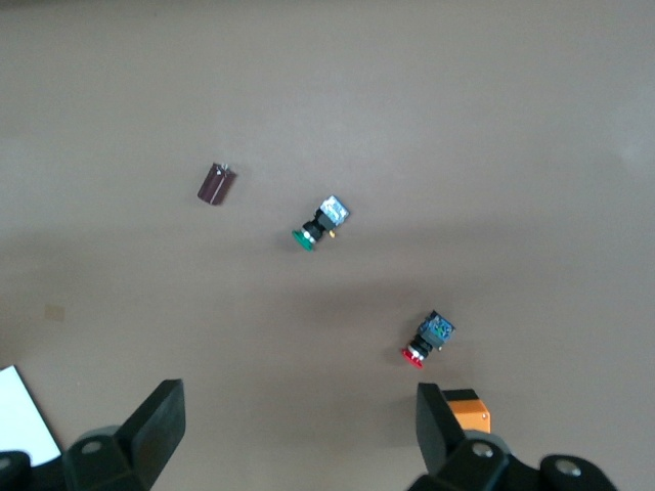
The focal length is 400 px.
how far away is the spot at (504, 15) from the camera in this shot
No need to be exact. Approximately 50 centimetres
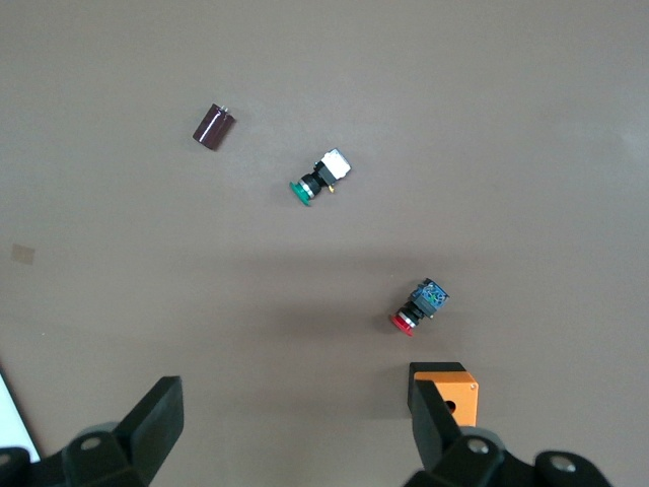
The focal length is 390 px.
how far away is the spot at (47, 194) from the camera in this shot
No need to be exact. Approximately 52 centimetres
